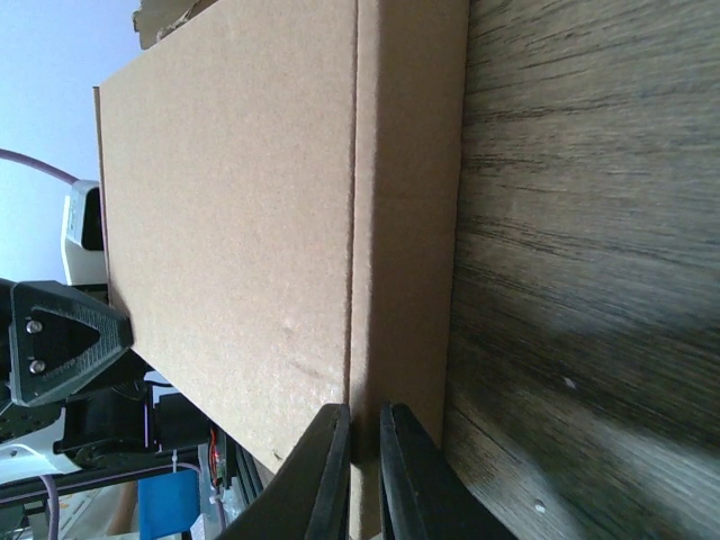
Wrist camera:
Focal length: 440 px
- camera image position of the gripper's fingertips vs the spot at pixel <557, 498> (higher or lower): higher
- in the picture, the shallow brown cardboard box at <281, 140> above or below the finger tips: above
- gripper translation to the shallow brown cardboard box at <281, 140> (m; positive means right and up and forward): [-0.021, 0.055, 0.038]
